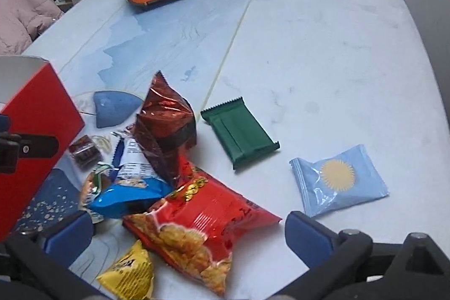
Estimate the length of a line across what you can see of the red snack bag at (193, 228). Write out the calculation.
Physical size ≈ 7.6 cm
Opposite edges: (168, 263), (226, 186)
Size in the image = √((226 − 168)² + (263 − 186)²) = 96 px
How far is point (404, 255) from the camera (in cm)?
6.9
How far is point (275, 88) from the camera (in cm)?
37.6
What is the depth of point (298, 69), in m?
0.39
